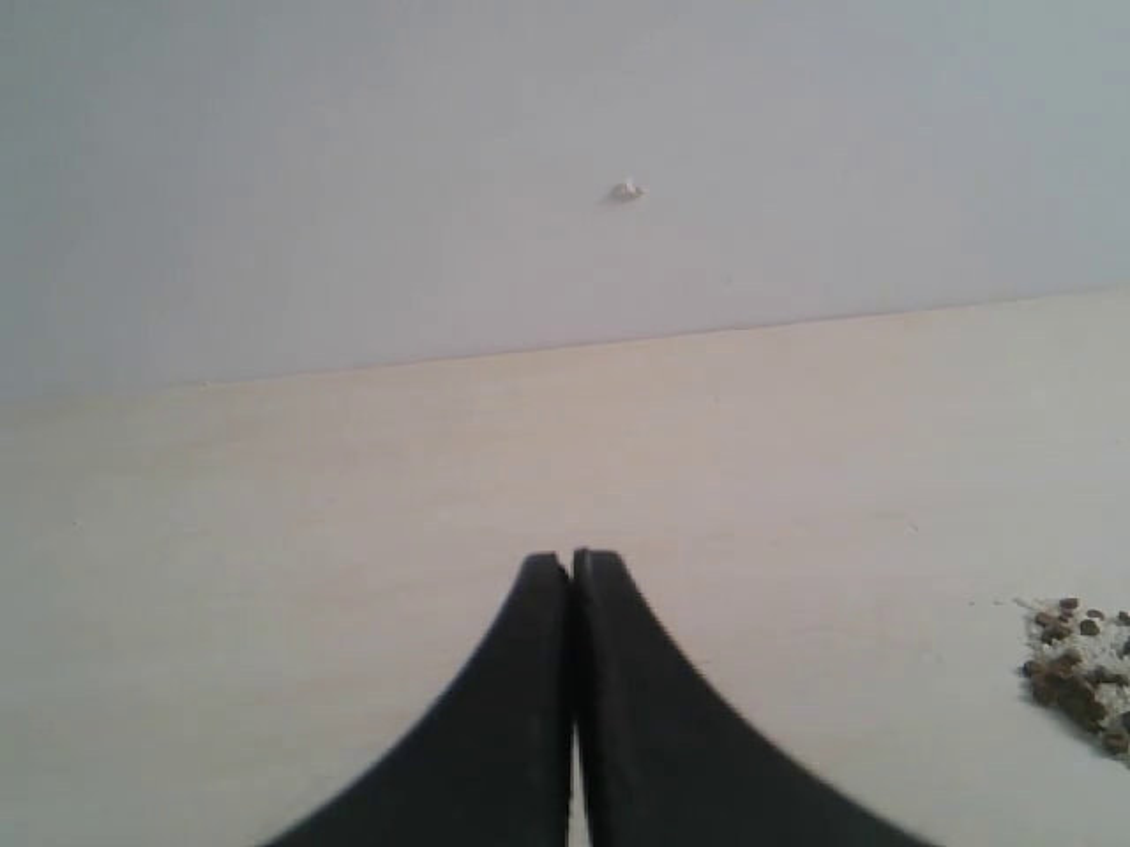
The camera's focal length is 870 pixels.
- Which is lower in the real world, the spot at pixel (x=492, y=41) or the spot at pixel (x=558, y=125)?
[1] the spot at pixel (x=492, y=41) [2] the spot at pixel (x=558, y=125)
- 2
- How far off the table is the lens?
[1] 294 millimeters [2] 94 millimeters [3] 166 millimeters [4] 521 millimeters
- 1
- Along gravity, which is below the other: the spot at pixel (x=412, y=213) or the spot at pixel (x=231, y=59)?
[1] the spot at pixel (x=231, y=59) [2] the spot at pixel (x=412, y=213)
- 2
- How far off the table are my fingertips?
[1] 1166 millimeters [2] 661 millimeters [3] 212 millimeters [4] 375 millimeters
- 3
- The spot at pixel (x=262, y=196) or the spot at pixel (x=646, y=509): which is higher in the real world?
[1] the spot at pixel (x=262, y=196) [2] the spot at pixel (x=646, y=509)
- 1
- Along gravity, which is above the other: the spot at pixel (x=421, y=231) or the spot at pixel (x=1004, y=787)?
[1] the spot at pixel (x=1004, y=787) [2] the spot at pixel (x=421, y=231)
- 2
